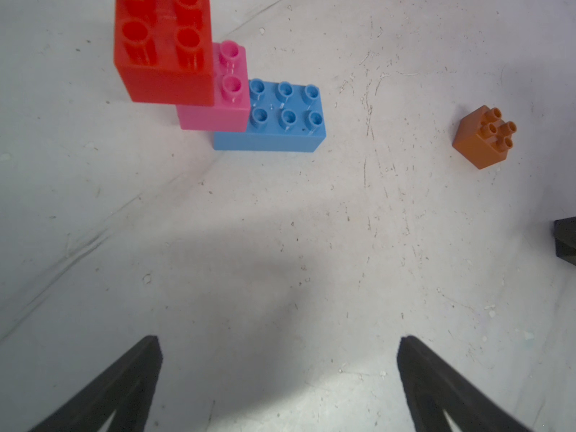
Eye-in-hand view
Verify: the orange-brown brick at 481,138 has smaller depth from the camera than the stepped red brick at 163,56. no
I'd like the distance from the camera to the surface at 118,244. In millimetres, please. 116 mm
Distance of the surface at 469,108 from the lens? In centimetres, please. 21.7 cm
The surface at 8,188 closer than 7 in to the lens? yes
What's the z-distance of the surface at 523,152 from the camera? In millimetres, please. 227 mm
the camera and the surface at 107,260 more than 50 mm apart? yes
